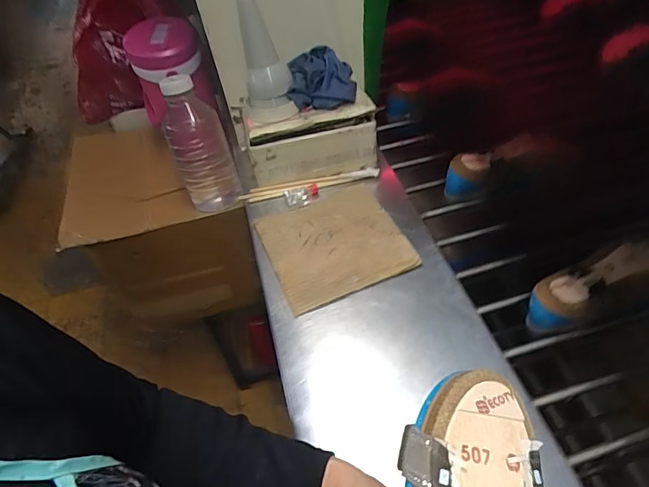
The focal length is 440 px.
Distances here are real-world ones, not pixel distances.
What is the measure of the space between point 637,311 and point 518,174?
10.43 inches

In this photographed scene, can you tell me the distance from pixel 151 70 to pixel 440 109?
0.529 metres

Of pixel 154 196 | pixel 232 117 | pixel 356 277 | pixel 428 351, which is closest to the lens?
pixel 428 351

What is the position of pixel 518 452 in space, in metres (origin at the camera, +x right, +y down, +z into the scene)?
(0.121, 0.130, 0.263)

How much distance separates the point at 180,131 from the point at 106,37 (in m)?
0.360

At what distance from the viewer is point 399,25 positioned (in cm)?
101.5

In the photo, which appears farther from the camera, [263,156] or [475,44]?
[475,44]

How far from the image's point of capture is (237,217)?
801 mm

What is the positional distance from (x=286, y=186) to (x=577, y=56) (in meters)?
0.783

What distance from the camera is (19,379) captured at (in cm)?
21.6

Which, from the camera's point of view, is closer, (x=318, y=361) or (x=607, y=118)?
(x=318, y=361)

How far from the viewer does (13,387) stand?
0.696ft

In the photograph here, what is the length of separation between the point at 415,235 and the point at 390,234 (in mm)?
34

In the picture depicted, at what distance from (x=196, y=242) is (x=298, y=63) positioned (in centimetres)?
37.0

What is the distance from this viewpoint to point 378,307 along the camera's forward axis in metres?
0.525

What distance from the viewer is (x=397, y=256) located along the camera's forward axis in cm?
56.7

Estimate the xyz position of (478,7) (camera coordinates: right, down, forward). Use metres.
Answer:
(0.345, -0.525, 0.979)

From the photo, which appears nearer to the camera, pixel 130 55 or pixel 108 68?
pixel 130 55

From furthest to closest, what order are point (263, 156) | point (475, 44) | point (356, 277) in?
point (475, 44) → point (263, 156) → point (356, 277)

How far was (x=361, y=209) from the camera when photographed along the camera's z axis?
63.8cm

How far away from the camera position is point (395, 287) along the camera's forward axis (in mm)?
545

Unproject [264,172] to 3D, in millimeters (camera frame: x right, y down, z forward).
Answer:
(-90, -107, 678)

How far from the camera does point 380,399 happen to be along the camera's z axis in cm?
44.9
